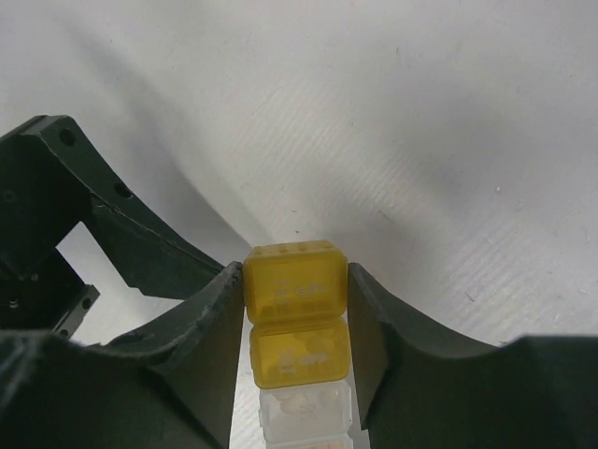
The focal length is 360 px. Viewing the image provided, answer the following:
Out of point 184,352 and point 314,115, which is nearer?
point 184,352

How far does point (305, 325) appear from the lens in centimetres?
14.6

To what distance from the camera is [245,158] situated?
219mm

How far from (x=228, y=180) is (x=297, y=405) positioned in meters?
0.13

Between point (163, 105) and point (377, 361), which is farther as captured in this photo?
point (163, 105)

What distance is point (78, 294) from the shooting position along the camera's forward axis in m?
0.19

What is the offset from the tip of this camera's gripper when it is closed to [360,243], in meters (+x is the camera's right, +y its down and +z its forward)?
(0.034, -0.009, 0.051)

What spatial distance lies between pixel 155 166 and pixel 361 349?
0.19m

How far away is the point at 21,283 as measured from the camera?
163 millimetres

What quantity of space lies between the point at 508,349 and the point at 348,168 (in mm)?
165

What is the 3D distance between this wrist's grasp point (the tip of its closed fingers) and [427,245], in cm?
7.8

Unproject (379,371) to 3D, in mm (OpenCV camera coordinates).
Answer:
(19, 35, 87)

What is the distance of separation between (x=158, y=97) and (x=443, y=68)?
175mm

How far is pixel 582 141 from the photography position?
162 mm

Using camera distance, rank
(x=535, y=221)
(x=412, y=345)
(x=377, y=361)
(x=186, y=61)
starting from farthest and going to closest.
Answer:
1. (x=186, y=61)
2. (x=535, y=221)
3. (x=377, y=361)
4. (x=412, y=345)

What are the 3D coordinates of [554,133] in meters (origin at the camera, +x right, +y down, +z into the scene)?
(0.117, -0.043, 0.166)

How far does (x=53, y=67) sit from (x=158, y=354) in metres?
0.30

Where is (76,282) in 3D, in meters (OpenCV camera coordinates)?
(-0.120, 0.029, 0.193)

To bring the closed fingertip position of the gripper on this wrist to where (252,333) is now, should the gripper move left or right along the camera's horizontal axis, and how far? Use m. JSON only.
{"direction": "left", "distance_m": 0.018}

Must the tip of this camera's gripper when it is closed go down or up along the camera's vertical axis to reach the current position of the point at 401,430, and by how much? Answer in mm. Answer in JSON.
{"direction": "down", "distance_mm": 24}

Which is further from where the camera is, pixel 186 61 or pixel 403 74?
pixel 186 61

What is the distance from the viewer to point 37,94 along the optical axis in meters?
0.27

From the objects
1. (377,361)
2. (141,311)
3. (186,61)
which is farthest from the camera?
(141,311)

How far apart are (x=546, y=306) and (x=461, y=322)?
0.04 meters

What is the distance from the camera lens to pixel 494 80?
17.2cm

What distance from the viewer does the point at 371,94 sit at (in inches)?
7.56

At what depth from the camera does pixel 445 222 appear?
0.606 ft
